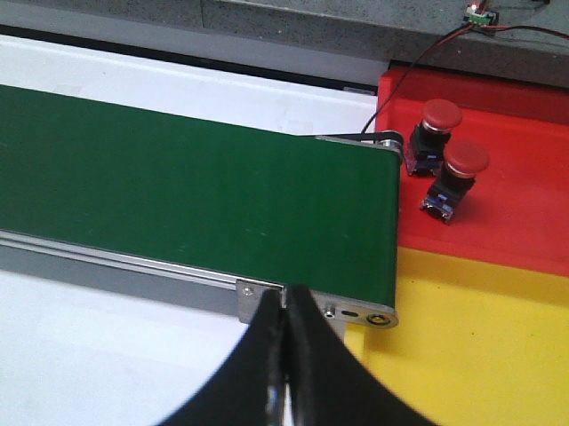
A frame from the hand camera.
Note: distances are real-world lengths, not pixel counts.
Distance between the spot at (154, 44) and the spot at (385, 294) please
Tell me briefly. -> Around 0.438 meters, point to point.
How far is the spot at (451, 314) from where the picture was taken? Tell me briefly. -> The depth is 0.367 meters.
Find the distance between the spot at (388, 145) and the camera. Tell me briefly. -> Depth: 0.392 meters.
